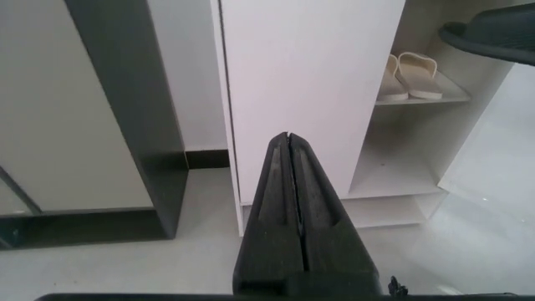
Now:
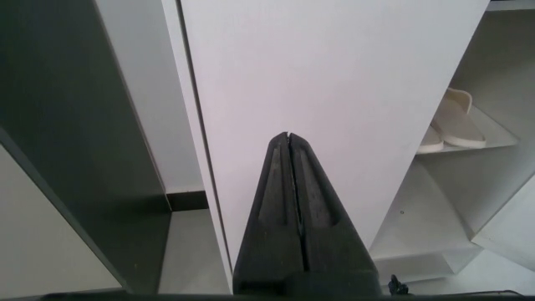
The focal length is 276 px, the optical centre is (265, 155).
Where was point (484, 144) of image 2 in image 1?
[440, 96]
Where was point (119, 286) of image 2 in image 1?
[152, 206]
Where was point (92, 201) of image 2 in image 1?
[139, 129]
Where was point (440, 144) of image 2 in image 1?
[405, 94]
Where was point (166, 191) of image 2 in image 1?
[185, 148]
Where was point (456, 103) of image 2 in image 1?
[425, 69]
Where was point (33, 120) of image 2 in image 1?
[110, 56]
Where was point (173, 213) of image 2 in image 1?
[190, 171]
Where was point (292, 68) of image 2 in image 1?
[287, 16]
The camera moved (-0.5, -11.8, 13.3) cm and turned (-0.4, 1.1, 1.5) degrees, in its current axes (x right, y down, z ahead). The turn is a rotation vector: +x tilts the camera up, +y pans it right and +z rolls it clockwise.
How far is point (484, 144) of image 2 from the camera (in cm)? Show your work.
Same point in image 1: (440, 96)
Lens distortion: small
Corrected for the turn = (440, 96) rotated by (0.4, -1.1, -1.5) degrees = (431, 90)
Disparity in y = 90 - 144 = -54 px
Pixels from centre = 90 - 155 = -65 px
Depth = (focal length × move down - pixels from centre × move ahead) / disparity = (276 × (-11.8) - (-65) × 13.3) / (-54) = (-3256.8 - (-864.5)) / (-54) = -2392.3 / (-54) = 44.3 cm
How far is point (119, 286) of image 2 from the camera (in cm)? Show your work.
Same point in image 1: (152, 206)
Lens distortion: small
Corrected for the turn = (152, 206) rotated by (0.4, -1.1, -1.5) degrees = (147, 207)
Disparity in y = 207 - 286 = -79 px
Pixels from centre = 207 - 155 = 52 px
Depth = (focal length × move down - pixels from centre × move ahead) / disparity = (276 × (-11.8) - 52 × 13.3) / (-79) = (-3256.8 - 691.6) / (-79) = -3948.4 / (-79) = 50.0 cm
